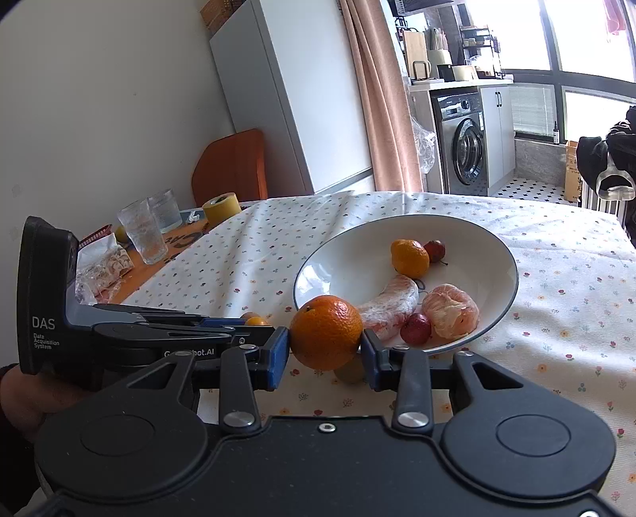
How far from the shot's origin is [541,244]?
0.936 feet

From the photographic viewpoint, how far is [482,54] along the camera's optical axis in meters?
1.858

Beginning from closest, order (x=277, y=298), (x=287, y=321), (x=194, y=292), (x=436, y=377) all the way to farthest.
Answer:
(x=436, y=377), (x=287, y=321), (x=277, y=298), (x=194, y=292)

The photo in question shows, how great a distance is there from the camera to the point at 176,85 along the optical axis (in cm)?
108.1

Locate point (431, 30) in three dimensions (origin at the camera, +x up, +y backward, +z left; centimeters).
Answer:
(197.2, -182.9, -89.4)

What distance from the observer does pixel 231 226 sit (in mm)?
550

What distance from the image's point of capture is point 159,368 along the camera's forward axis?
76mm

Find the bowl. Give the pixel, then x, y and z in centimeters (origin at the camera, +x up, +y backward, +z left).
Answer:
(499,255), at (0.7, -24.4, -16.1)

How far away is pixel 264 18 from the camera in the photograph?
0.755 metres

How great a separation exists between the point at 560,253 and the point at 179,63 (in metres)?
1.557

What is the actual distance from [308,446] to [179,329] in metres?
0.148

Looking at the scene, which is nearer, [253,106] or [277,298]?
[277,298]

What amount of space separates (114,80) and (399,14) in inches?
58.41

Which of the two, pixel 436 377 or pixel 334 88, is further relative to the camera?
pixel 334 88

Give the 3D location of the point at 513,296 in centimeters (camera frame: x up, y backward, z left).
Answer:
(-2.6, -19.0, -14.1)

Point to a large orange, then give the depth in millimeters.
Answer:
(326, 332), 123 millimeters

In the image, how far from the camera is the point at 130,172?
1.078 metres

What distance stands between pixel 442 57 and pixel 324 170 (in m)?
1.437

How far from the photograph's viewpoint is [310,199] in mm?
586
